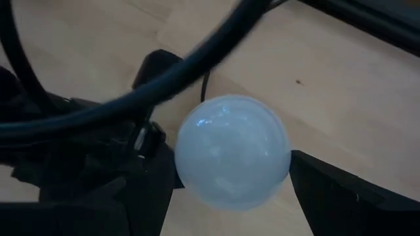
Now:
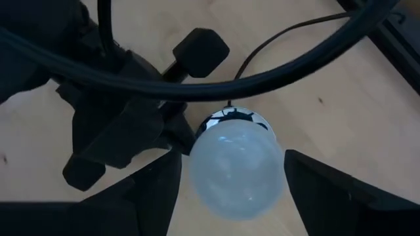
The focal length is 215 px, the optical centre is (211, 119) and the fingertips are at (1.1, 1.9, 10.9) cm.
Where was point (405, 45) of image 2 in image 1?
[347, 0]
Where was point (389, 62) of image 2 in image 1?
[341, 21]
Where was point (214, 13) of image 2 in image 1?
[162, 40]
